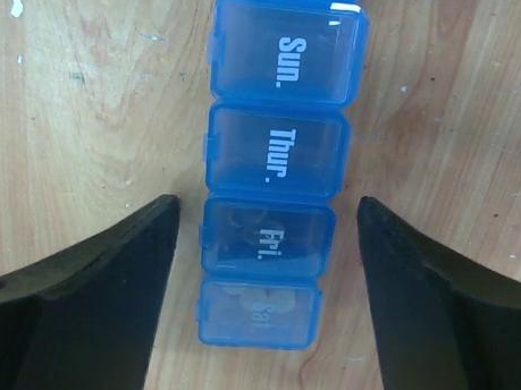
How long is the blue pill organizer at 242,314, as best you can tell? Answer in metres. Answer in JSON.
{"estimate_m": 0.039}
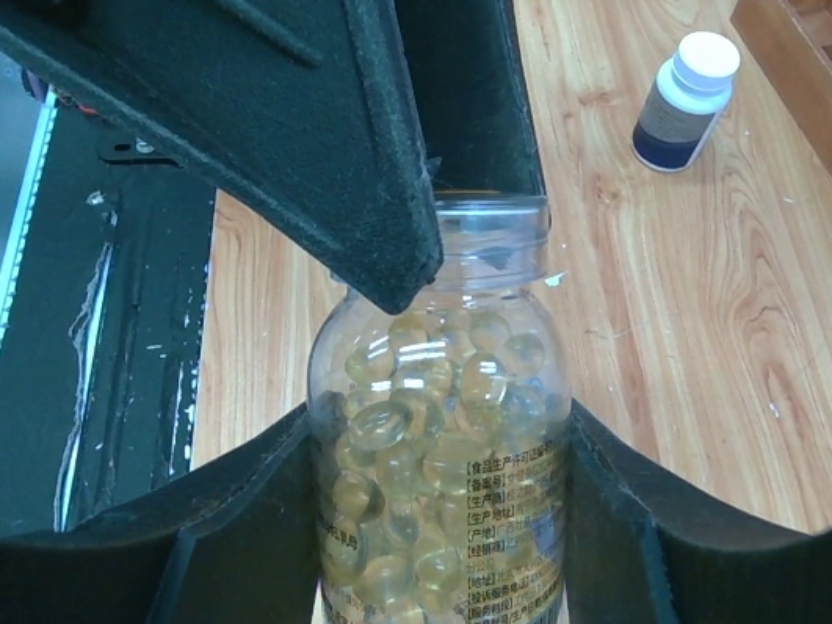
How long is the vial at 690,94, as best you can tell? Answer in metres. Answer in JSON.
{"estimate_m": 0.095}
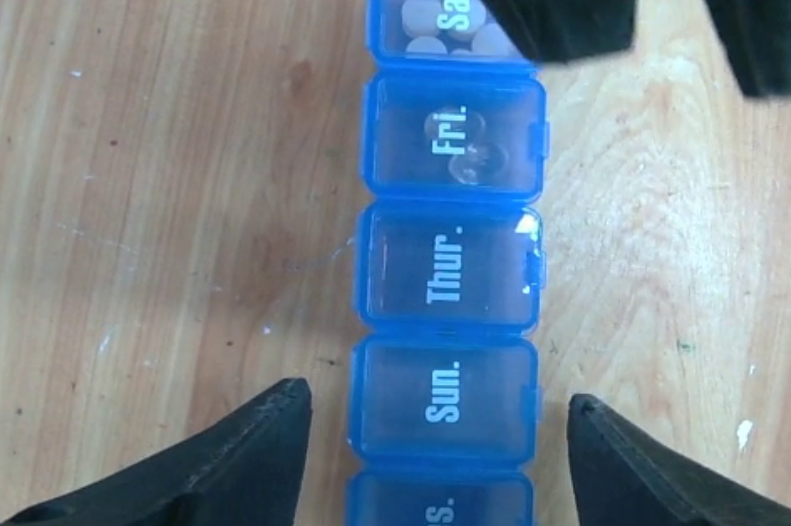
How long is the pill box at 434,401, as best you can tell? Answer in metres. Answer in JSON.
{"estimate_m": 0.039}
